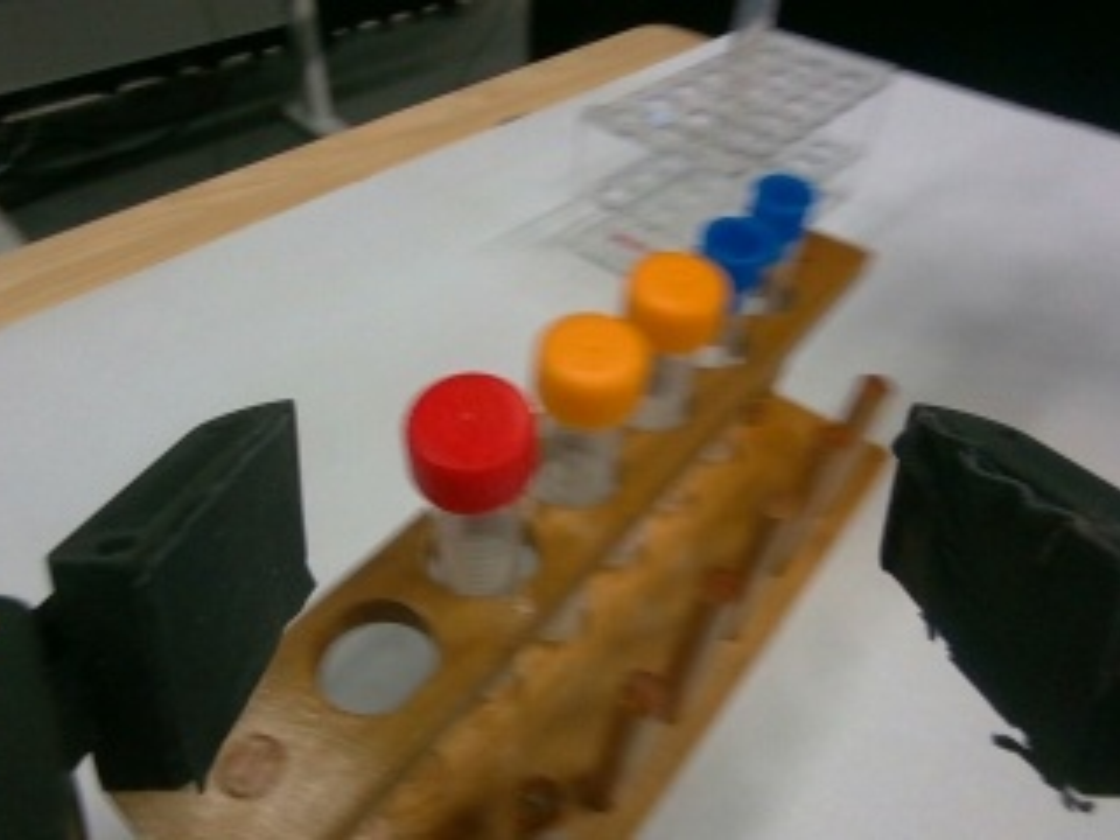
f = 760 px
How much is the width of the red cap located at column 470, row 425? Roughly is fine. 2 centimeters
I'd like the distance from the camera to the red cap located at column 470, row 425. Roughly is fine. 11 centimeters
